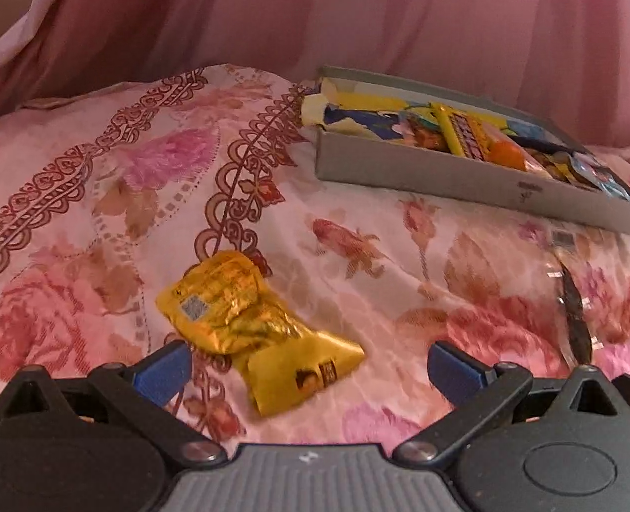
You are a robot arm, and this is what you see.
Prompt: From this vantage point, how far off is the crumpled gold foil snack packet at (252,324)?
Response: 0.192 m

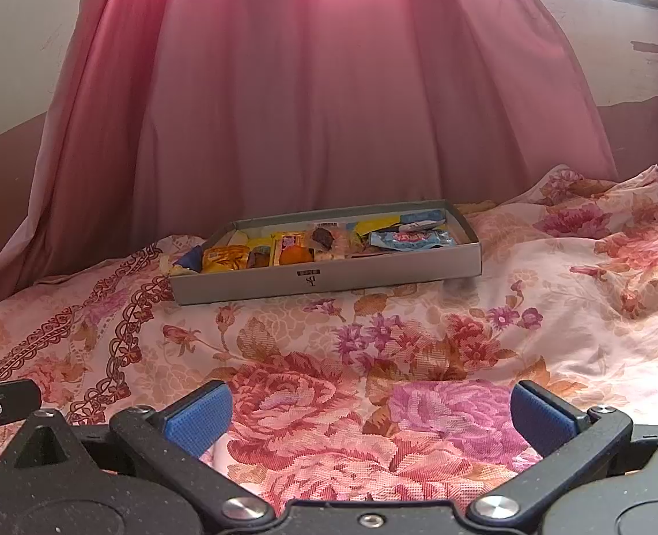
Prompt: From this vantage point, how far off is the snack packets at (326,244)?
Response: 0.486 m

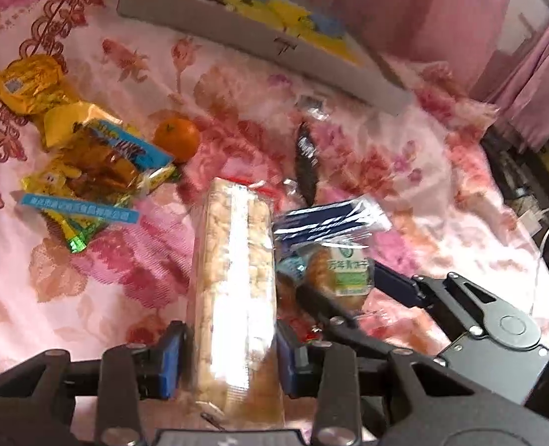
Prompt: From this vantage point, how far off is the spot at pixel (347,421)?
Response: 0.065 m

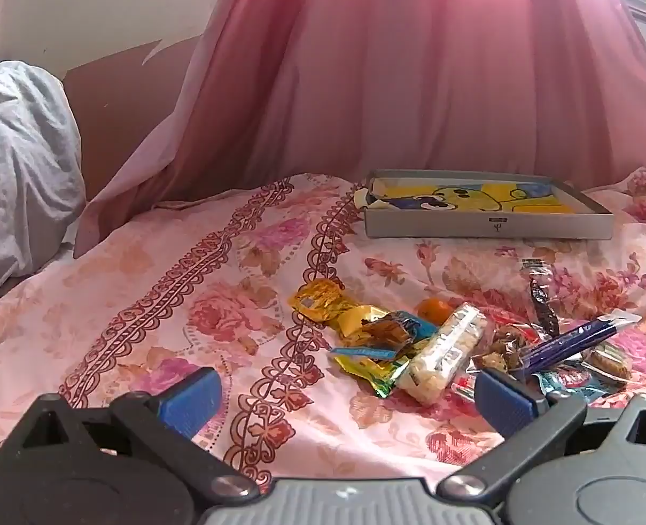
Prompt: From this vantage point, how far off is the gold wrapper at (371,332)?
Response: 0.357 m

